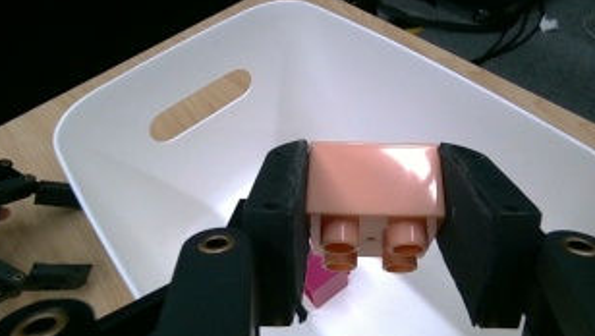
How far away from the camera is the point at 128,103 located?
10.87 inches

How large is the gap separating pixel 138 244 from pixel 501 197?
22.0cm

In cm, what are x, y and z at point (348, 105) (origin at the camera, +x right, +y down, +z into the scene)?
(4.0, -4.8, 31.9)

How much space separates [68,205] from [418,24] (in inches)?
59.07

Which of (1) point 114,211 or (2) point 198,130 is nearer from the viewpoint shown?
(1) point 114,211

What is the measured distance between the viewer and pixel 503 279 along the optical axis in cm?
7.5

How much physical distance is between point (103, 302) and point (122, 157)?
0.416 feet

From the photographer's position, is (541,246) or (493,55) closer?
(541,246)

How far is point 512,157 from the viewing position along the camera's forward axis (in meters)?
0.21

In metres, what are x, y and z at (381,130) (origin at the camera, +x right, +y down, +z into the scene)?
(0.062, -0.028, 0.303)

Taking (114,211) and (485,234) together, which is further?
(114,211)

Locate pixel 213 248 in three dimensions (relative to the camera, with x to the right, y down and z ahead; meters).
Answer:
(-0.015, 0.014, 0.076)

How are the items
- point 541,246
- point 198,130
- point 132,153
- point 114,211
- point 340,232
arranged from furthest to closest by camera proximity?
1. point 198,130
2. point 132,153
3. point 114,211
4. point 340,232
5. point 541,246

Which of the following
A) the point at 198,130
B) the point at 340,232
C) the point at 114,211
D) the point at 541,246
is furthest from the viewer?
the point at 198,130

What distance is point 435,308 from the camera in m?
0.28

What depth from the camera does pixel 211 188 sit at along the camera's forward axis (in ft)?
1.18

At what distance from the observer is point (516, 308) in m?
0.08

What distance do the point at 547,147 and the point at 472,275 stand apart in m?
0.14

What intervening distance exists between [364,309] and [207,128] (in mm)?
176

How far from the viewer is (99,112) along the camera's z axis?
0.27 metres

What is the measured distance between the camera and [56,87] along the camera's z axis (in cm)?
78.1

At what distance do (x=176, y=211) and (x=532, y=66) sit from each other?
1421mm

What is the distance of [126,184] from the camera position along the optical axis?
28.8cm
